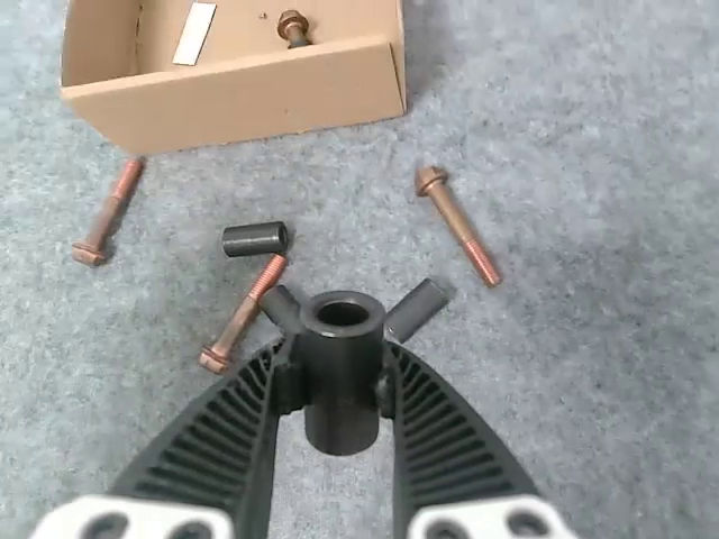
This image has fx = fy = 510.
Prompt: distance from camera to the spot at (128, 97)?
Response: Approximately 27.7cm.

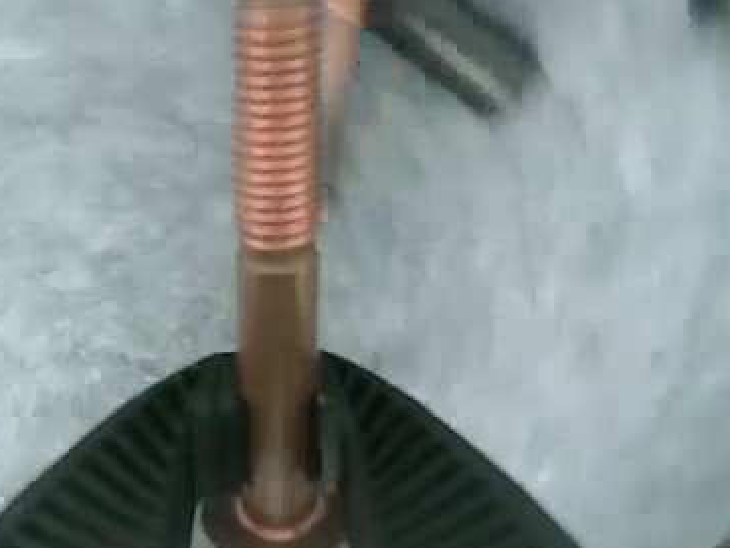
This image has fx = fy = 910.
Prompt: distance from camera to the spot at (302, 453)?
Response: Approximately 12.5cm.

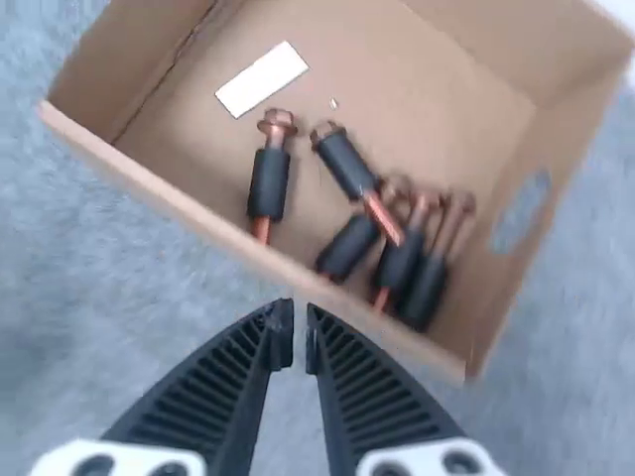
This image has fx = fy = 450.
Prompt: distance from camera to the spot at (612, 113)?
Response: Approximately 28.7cm.

